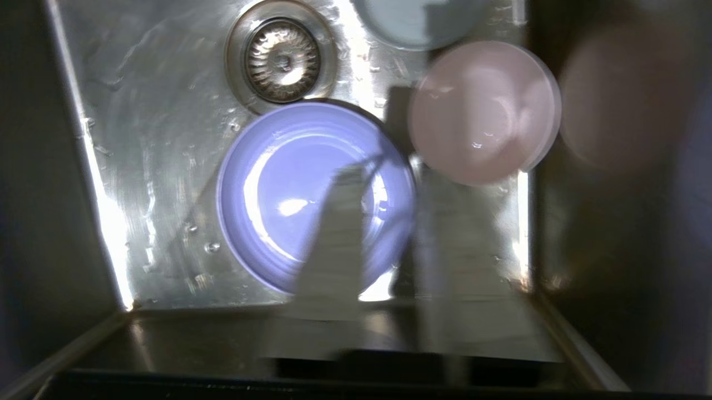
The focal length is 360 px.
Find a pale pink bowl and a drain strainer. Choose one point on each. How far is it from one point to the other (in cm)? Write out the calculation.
Pale pink bowl: at (465, 106), depth: about 33.9 cm
Drain strainer: at (280, 53), depth: about 35.6 cm
Gap across the image: about 18.8 cm
Depth gap = 35.6 - 33.9 = 1.7 cm
Straight-line distance = sqrt(gap across the image^2 + depth gap^2) = sqrt(18.8^2 + 1.7^2) = 18.9 cm
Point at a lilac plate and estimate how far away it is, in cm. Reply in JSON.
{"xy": [312, 138], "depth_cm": 36.1}
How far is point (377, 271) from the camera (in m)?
0.374
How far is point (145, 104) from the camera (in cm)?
37.8
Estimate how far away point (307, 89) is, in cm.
35.9
